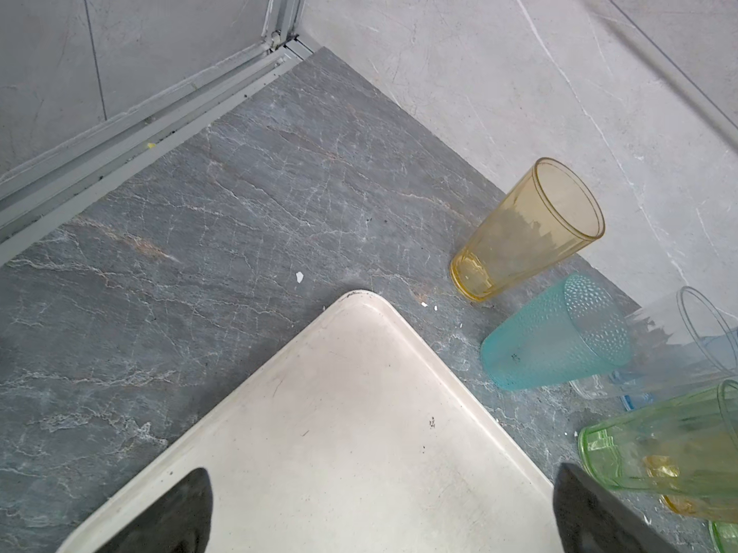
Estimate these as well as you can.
To drag the teal tumbler away from the centre of the photo, which way should it be pulled, right or left? Return JSON.
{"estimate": "right"}

In an image editor, if I drag the teal tumbler horizontally until it overlaps the gripper, which direction, right or left, do I drag? Return JSON.
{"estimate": "left"}

